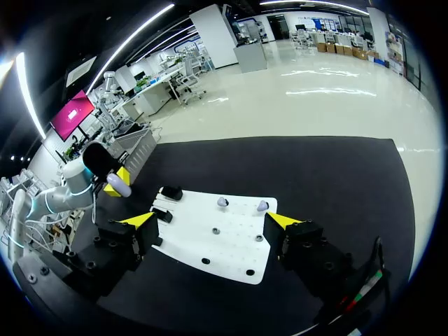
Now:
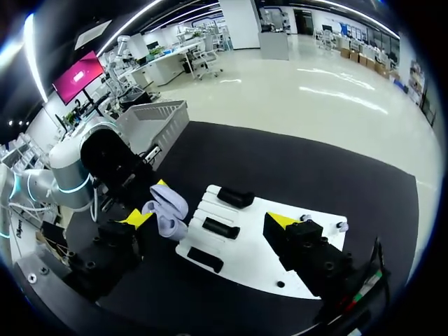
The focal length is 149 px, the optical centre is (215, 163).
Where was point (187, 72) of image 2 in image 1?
[174, 98]
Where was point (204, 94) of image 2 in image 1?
[190, 117]
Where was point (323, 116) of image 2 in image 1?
[305, 115]
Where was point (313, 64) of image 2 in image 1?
[294, 66]
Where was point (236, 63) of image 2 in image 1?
[219, 82]
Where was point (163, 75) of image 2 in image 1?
[152, 104]
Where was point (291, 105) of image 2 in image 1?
[272, 112]
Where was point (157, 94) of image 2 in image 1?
[148, 124]
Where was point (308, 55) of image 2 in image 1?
[288, 59]
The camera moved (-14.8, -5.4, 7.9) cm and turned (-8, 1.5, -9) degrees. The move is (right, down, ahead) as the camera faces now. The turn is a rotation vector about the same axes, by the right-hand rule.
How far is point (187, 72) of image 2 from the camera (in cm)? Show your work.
In image 1: (174, 98)
Lens distortion: too large to triangulate
Depth by eye ≈ 345.4 cm
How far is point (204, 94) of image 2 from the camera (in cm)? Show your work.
In image 1: (190, 117)
Lens distortion: too large to triangulate
Depth by eye ≈ 232.8 cm
